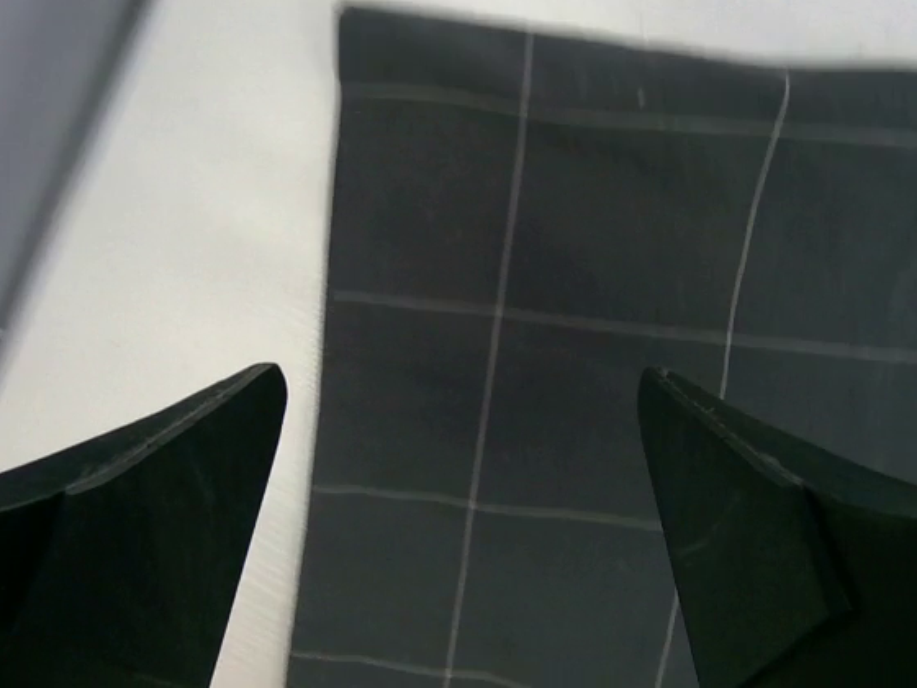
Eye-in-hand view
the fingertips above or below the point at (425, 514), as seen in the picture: above
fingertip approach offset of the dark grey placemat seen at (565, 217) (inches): 4.5
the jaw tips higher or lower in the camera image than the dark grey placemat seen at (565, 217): lower
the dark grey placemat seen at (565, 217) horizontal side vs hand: right
